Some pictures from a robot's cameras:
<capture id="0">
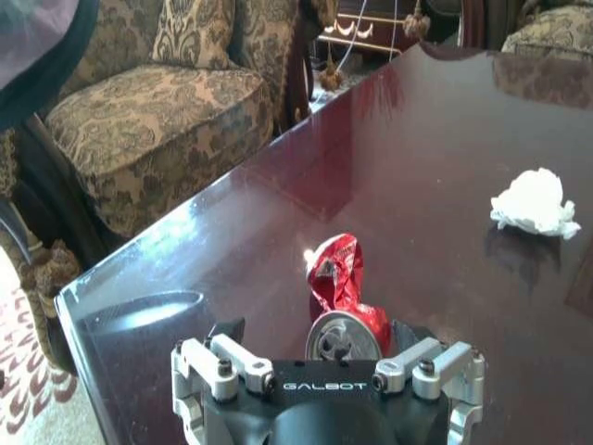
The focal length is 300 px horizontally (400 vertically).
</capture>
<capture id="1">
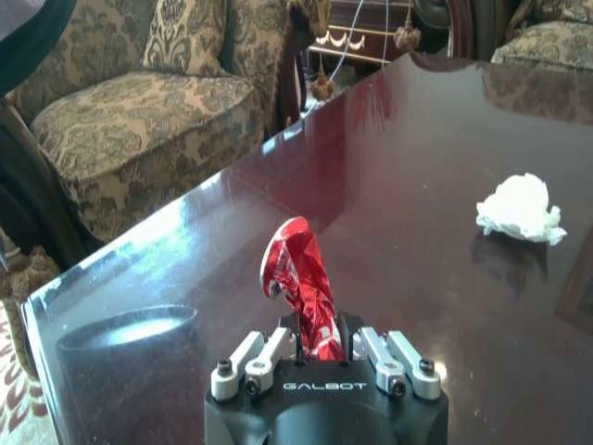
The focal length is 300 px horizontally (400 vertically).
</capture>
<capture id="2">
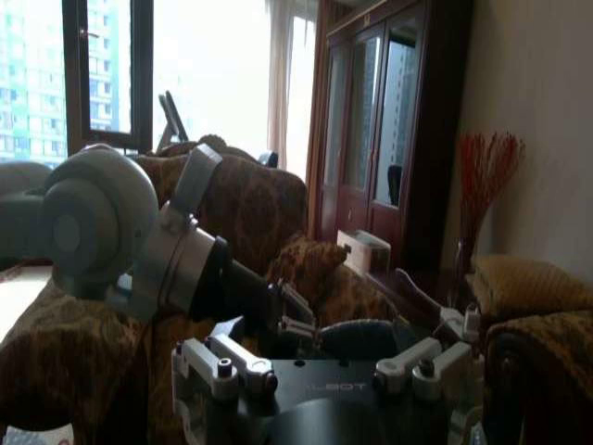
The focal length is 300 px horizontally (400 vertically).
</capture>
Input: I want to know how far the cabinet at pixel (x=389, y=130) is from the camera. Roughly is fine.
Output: That's 250 cm.
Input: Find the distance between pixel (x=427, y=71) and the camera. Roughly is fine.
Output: About 215 cm from the camera.
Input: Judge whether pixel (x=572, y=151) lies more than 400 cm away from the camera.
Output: nope
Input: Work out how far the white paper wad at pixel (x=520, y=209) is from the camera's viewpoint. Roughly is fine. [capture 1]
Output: About 29 cm from the camera.
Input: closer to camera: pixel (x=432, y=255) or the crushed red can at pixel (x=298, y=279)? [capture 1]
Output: The crushed red can at pixel (x=298, y=279), by the look of it.
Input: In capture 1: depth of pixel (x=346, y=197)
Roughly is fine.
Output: That's 39 cm.
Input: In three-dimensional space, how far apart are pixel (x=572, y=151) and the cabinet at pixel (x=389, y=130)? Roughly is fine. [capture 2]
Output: ~117 cm
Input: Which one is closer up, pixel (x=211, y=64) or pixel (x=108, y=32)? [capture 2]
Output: Pixel (x=108, y=32) sits closer.
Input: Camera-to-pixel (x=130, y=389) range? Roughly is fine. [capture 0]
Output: Roughly 26 cm from the viewpoint.
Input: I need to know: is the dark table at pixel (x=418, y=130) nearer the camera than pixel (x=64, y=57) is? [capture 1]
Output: yep
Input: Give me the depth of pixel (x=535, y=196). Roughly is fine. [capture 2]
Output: Looks like 185 cm.
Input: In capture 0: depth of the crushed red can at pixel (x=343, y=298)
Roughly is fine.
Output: Around 23 cm.
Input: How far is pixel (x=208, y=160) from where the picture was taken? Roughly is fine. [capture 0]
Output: Approximately 86 cm.
